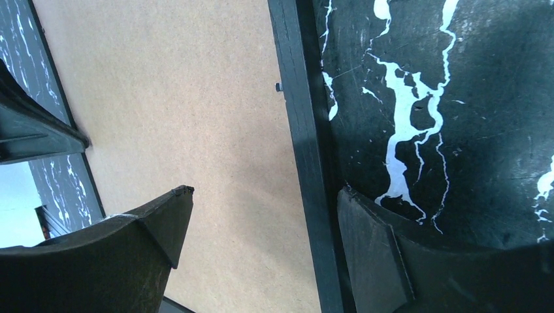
Operator: What is the distance between the camera and the spot at (3,125)? A rough figure will do.
Robot: About 27 cm from the camera.
Operator: Which of these is closer to the viewer: the board at (163,98) or the spot at (517,80)?
Robot: That's the spot at (517,80).
Operator: Which is farther from the spot the photo was taken from, the spot at (533,94) or the spot at (238,265)?
Robot: The spot at (238,265) sits farther back.
Operator: depth of the spot at (306,289)
A rough figure will do.
Robot: Around 18 cm.
